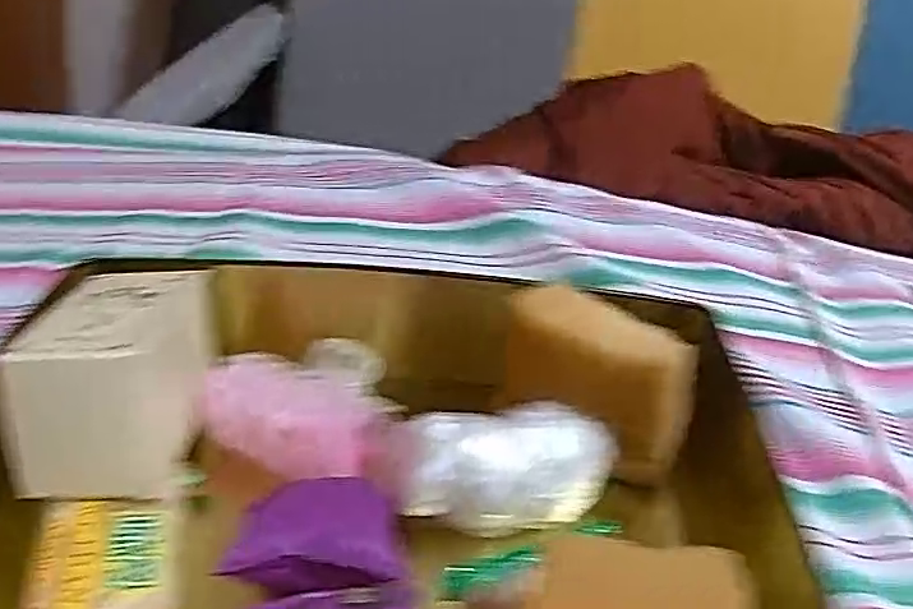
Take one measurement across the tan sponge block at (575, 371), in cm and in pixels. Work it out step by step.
Real size: about 7.2 cm
Edge pixels: (506, 339), (687, 425)
Size in the image = sqrt((687 - 506)^2 + (425 - 339)^2) = 200 px
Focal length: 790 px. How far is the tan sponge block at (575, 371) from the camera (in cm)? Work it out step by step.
Depth = focal length * real size / size in the image = 790 * 7.2 / 200 = 28.4 cm
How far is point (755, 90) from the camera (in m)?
0.969
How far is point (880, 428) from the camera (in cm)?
36.6
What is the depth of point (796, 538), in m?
0.218
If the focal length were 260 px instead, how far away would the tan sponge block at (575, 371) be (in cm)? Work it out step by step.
Depth = focal length * real size / size in the image = 260 * 7.2 / 200 = 9.4 cm
